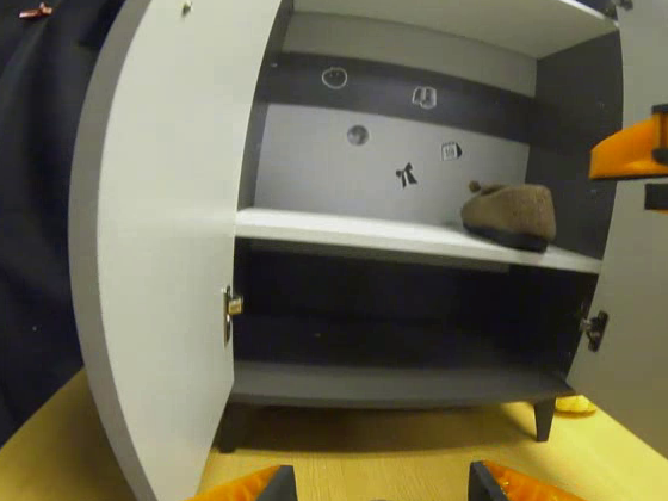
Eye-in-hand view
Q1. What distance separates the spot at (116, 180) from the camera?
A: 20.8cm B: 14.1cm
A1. B: 14.1cm

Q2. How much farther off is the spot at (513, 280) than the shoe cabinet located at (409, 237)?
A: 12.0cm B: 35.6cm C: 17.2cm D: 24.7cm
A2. D: 24.7cm

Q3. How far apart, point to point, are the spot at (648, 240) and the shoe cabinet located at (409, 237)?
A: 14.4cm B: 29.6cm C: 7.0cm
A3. B: 29.6cm

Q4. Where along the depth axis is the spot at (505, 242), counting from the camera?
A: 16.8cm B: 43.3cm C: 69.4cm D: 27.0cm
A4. B: 43.3cm

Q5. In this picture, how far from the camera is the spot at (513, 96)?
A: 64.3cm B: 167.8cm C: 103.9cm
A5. A: 64.3cm

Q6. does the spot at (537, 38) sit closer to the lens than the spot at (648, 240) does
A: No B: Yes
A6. A: No

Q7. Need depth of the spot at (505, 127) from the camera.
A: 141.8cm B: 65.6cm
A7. B: 65.6cm

